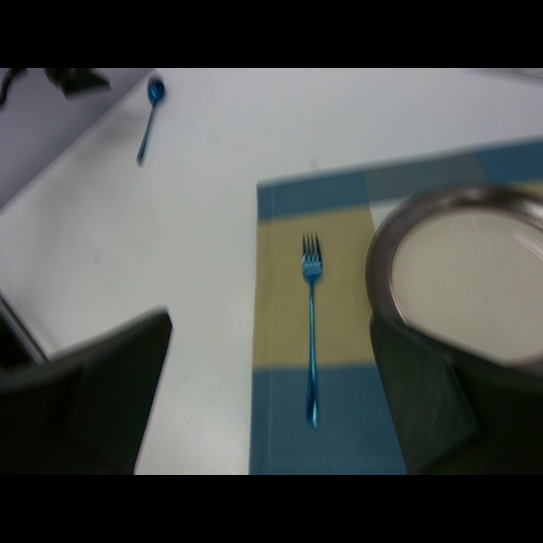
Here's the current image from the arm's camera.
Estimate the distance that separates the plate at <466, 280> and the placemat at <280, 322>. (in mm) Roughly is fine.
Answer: 203mm
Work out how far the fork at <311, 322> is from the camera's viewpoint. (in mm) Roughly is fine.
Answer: 373mm
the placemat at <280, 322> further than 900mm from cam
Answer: no
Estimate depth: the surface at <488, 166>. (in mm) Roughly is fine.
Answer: 406mm
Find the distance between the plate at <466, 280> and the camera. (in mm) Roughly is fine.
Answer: 346mm
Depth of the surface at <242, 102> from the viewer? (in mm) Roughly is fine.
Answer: 593mm
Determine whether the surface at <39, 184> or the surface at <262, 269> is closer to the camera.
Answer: the surface at <262, 269>
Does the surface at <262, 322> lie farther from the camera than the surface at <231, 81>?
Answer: no
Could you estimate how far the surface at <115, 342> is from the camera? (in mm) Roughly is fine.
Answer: 102mm
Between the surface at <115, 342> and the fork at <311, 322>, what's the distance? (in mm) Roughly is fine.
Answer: 289mm
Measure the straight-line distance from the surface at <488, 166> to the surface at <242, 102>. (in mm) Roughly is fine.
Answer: 407mm
